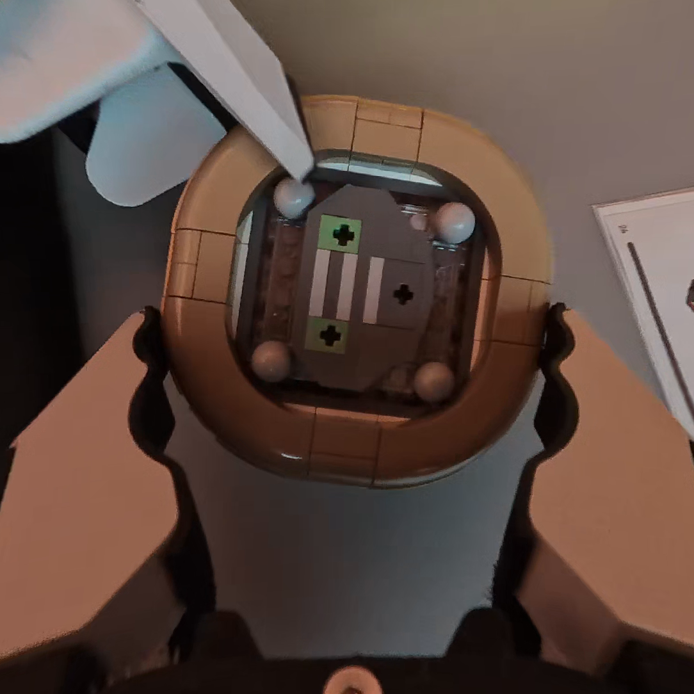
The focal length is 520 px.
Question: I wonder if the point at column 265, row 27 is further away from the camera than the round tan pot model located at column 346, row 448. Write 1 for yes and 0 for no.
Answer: 1

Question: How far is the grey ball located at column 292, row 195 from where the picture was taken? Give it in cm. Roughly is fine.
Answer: 13 cm

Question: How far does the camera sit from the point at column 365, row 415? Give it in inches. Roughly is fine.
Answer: 5 in

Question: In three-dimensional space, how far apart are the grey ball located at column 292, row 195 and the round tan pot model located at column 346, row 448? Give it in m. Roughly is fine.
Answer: 0.06 m

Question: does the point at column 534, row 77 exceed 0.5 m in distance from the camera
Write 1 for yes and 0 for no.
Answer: 0

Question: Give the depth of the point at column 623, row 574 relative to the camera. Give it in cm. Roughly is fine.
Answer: 6 cm

